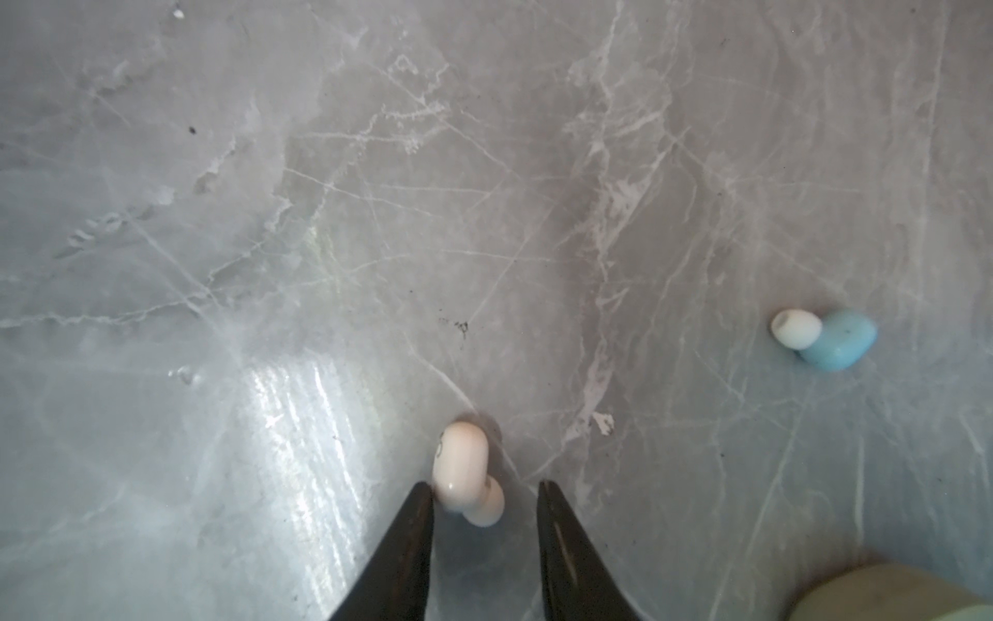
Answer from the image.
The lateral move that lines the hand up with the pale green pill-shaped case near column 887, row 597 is 11.5 cm to the right.
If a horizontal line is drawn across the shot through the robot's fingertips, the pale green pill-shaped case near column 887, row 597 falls below it.
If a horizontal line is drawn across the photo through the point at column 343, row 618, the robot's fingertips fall above it.
